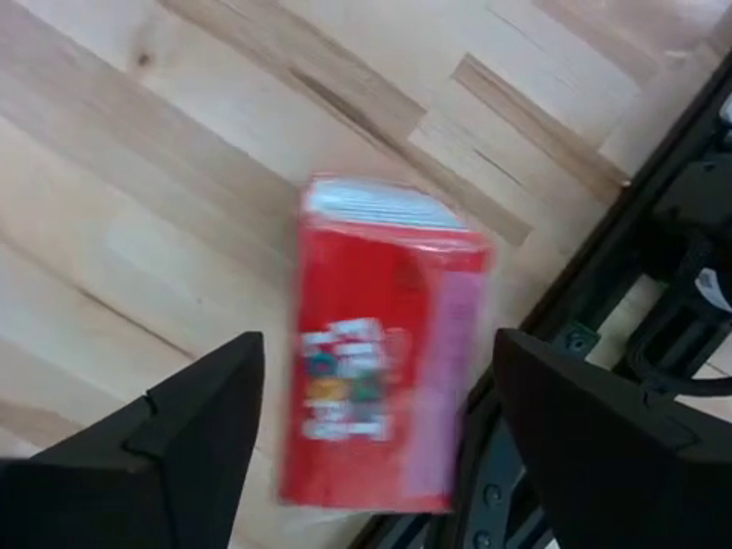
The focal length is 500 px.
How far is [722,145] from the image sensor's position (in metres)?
0.197

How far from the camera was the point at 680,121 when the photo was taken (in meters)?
0.219

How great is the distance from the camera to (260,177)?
213 mm

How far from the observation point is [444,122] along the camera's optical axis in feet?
0.703

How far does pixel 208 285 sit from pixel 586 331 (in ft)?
0.551

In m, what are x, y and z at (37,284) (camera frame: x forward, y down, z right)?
(0.215, 0.004, -0.148)

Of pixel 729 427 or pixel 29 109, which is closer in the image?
pixel 729 427

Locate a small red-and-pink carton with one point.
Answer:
[385,359]

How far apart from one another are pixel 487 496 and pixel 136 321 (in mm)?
183

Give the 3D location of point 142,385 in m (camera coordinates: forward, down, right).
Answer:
(0.231, 0.053, -0.106)

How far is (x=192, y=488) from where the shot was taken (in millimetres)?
67

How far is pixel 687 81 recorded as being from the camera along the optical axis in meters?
0.218

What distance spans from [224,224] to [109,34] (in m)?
0.089

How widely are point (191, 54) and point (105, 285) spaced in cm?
10.8

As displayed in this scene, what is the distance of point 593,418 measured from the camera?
0.240ft

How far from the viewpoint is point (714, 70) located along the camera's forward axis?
218mm

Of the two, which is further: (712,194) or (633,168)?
(633,168)
